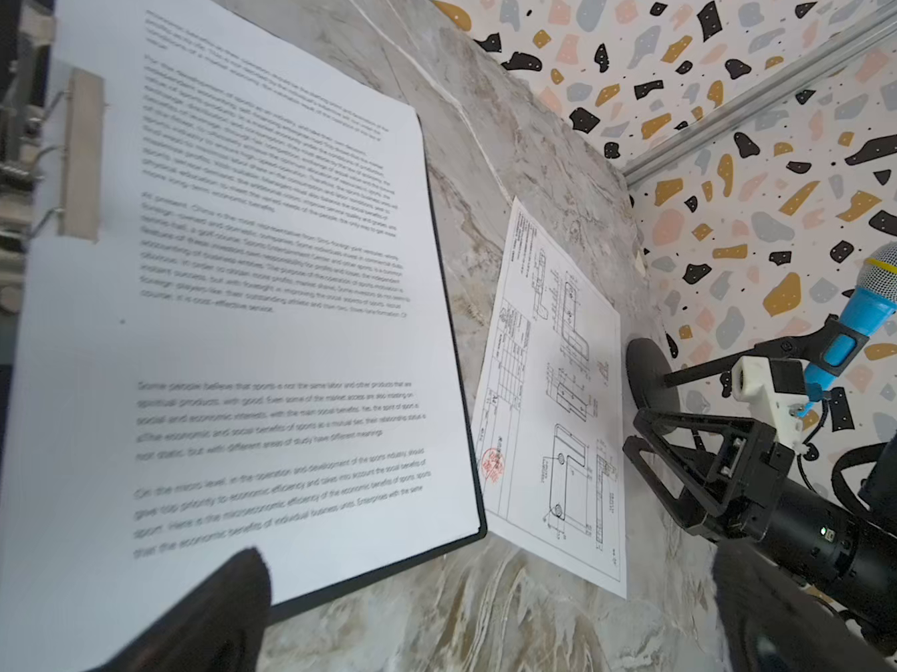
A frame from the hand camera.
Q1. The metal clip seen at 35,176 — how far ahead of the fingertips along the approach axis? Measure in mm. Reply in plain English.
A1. The axial distance from the jaws to the metal clip seen at 35,176 is 116 mm.

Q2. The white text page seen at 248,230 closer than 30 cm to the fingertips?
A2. yes

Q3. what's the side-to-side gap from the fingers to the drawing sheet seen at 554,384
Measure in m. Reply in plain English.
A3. Centering the tool tip on the drawing sheet seen at 554,384 calls for a sideways translation of 0.059 m to the right.

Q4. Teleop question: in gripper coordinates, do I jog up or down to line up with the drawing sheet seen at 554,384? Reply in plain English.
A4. For pointing at the drawing sheet seen at 554,384, the required vertical shift in gripper coordinates is down.

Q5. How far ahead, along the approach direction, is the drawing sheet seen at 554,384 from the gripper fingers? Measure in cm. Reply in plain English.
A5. Ignoring sideways offset, the drawing sheet seen at 554,384 is ahead of the fingertips along the approach axis by 27.5 cm.

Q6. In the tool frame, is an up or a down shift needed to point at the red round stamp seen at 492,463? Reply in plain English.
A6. To aim directly at the red round stamp seen at 492,463, the end effector must shift, in its own frame, down.

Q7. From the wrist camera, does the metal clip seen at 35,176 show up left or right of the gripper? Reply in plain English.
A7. To reach the metal clip seen at 35,176, the hand has to go left.

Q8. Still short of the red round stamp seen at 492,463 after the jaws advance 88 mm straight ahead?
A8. yes

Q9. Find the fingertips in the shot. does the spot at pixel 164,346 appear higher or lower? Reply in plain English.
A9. The spot at pixel 164,346 is higher in the shot.

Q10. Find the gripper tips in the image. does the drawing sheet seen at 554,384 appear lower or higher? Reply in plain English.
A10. The drawing sheet seen at 554,384 is higher in the image.

